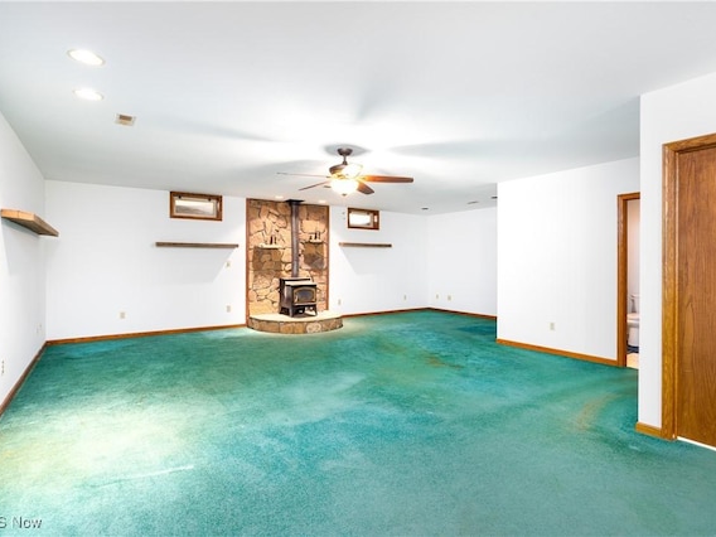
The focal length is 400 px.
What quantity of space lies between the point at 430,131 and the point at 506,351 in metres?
3.29

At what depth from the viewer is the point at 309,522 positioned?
1924 millimetres

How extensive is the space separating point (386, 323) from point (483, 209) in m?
3.32

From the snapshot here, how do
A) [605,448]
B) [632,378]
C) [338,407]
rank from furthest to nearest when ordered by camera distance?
[632,378], [338,407], [605,448]

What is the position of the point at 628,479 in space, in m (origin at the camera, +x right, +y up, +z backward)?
(1.53, -1.19, -2.22)

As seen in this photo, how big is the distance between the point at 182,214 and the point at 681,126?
6905 mm

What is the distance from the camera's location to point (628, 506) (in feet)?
6.48

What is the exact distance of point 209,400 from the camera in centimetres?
366

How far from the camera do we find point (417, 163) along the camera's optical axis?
4.86 m

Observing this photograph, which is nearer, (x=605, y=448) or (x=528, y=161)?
(x=605, y=448)

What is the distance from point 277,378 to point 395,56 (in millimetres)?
3267

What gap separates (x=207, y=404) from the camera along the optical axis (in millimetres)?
3566

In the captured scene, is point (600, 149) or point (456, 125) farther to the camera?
point (600, 149)

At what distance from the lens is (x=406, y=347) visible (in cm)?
579

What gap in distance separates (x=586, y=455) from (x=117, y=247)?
22.6 feet

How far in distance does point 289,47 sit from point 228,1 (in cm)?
45

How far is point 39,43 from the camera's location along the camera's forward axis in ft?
7.60

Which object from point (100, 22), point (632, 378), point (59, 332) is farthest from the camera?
point (59, 332)

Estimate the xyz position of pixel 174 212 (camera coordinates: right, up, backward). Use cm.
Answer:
(-314, 96, -706)

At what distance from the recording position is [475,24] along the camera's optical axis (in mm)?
2035

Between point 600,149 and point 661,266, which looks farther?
point 600,149

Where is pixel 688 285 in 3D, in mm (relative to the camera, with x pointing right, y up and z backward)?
(2278, -117, -2682)

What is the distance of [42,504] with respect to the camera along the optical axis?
2114 mm
